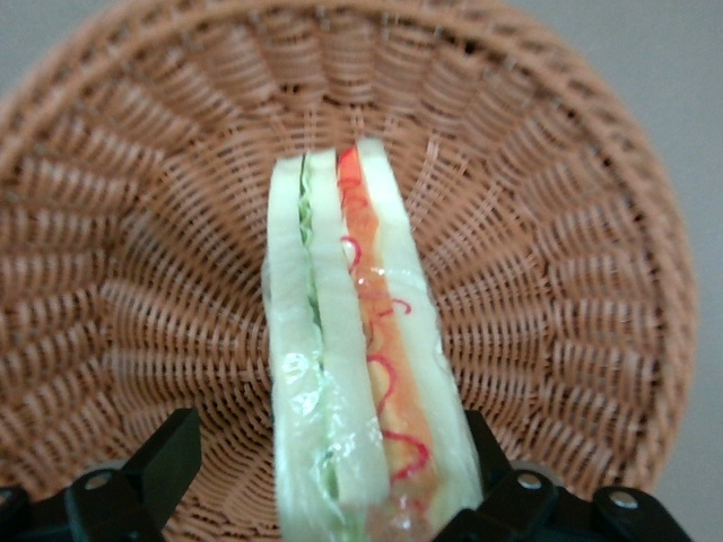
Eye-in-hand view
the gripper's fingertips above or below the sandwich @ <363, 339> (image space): below
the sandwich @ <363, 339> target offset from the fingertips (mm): right: 12, up: 42 and back: 36
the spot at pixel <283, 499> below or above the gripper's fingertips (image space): below
